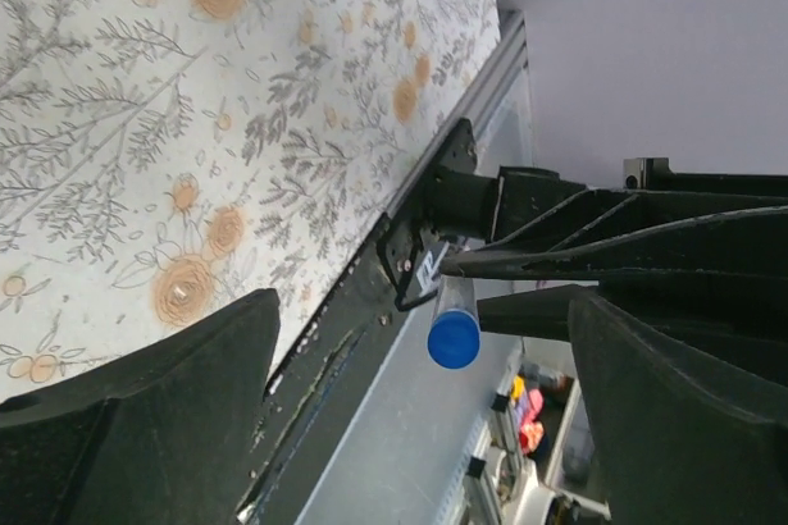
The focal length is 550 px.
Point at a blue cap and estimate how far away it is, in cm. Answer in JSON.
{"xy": [454, 339], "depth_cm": 13.6}
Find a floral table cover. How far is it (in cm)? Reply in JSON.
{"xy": [178, 76], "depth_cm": 28.2}
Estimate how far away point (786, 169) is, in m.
0.73
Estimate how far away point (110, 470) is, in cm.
7.0
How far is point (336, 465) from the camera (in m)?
0.49
